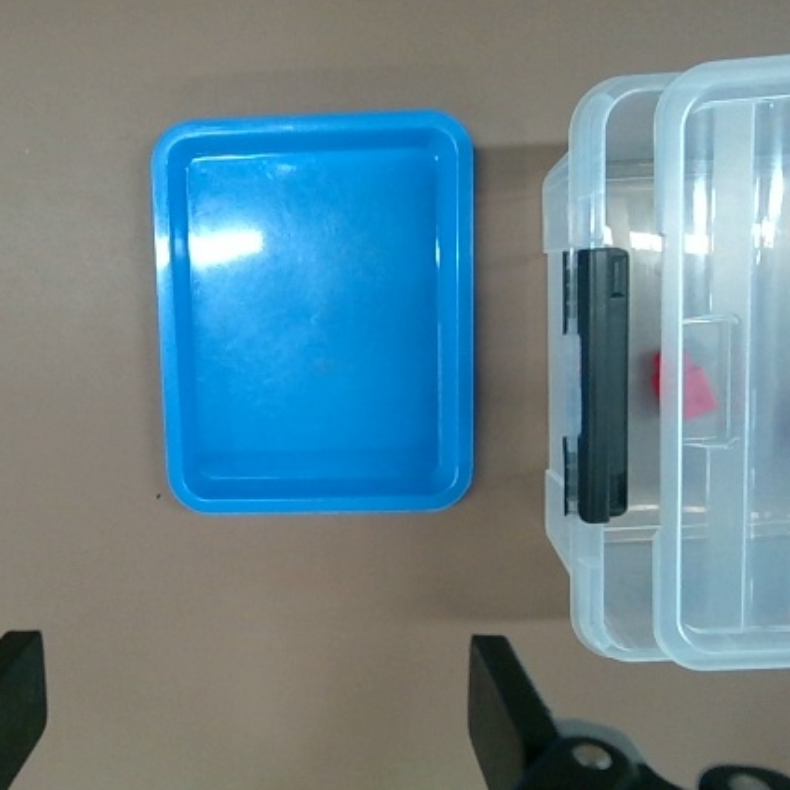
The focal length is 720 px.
How much distance lies between the bar located at x=602, y=388 and the tray located at x=177, y=321, point to point?
A) 0.166 metres
B) 0.347 metres
B
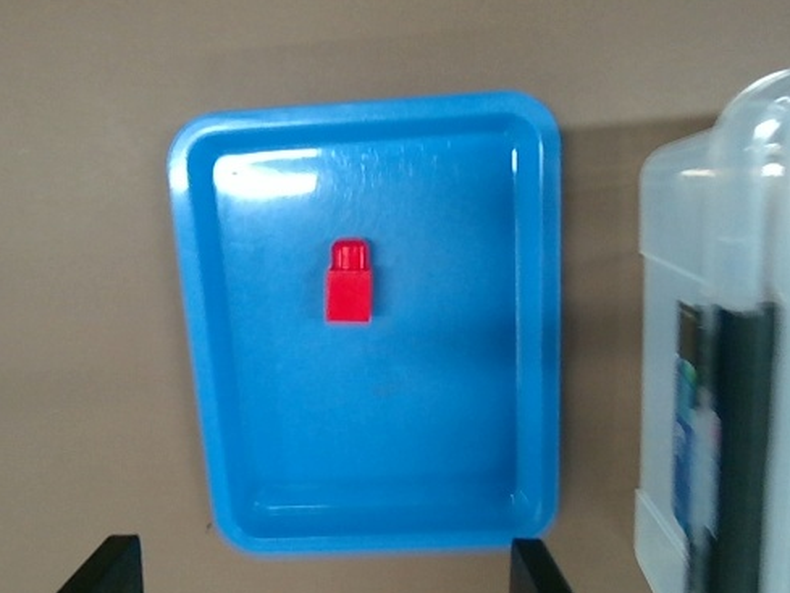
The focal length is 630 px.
How much distance lies between the tray located at x=199, y=349 and the red block located at x=349, y=280, point to point?
A) 0.124 metres
B) 0.080 metres
C) 0.051 metres
A
